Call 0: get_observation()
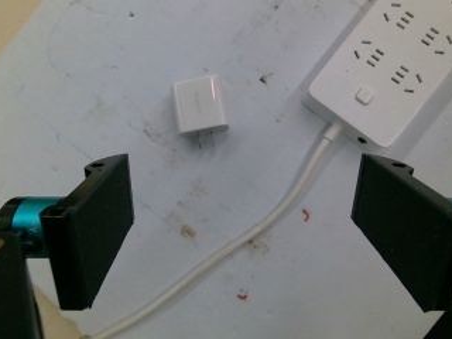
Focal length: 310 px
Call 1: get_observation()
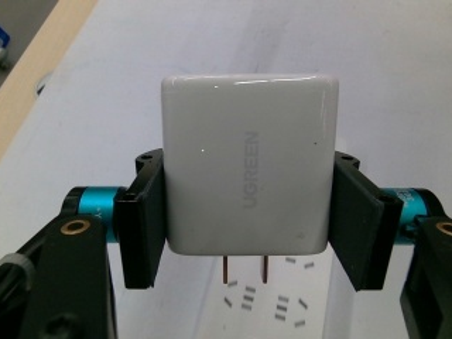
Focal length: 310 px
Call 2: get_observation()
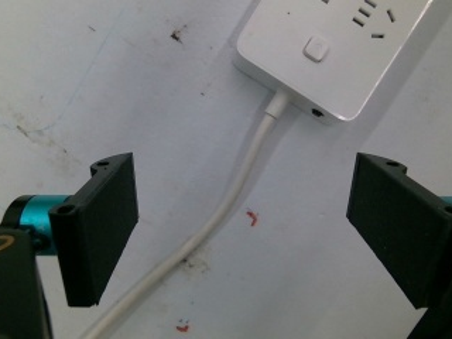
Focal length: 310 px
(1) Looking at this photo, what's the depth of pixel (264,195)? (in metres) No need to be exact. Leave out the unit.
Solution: 0.22
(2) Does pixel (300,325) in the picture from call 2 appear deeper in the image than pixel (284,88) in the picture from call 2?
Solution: Yes
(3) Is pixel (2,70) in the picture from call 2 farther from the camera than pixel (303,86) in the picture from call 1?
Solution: Yes
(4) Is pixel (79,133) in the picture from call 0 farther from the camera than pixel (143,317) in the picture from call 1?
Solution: Yes
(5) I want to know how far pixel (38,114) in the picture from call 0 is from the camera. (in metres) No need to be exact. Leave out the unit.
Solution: 0.31
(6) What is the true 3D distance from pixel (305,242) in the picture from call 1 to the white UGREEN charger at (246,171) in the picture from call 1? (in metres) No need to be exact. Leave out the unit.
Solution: 0.03
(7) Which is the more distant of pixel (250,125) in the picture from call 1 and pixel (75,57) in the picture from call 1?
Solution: pixel (75,57) in the picture from call 1
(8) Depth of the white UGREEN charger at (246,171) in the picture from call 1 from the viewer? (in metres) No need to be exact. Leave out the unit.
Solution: 0.08
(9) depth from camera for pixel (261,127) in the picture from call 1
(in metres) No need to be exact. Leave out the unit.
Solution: 0.07
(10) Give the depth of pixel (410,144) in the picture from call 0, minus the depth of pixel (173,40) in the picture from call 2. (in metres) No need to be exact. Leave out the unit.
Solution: 0.08
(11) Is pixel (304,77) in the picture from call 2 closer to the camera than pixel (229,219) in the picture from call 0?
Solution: Yes
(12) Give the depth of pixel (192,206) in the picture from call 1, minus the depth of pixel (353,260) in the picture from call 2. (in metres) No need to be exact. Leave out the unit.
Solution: -0.14
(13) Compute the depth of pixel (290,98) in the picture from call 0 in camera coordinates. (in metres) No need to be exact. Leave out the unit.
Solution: 0.30
